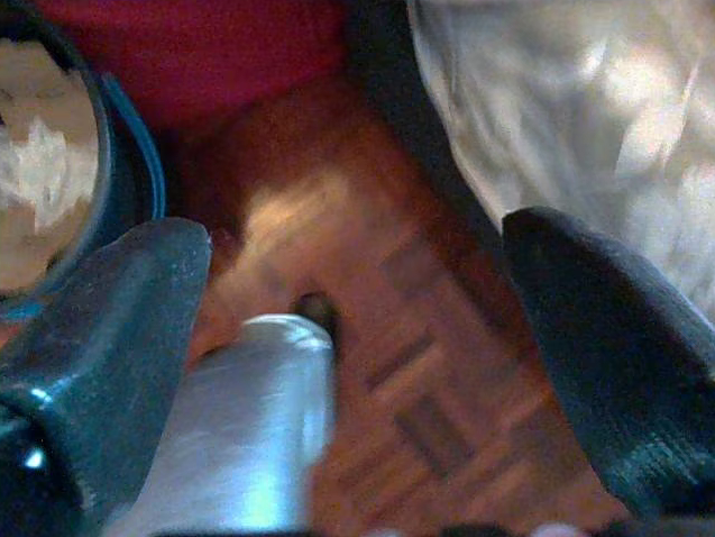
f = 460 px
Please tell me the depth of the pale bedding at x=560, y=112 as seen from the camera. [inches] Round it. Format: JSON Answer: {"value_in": 12}
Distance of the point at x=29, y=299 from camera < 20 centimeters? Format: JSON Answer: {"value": false}
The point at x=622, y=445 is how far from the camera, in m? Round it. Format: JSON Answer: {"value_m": 0.07}
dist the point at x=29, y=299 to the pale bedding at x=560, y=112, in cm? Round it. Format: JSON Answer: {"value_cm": 47}
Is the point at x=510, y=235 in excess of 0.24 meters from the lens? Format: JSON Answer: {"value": false}
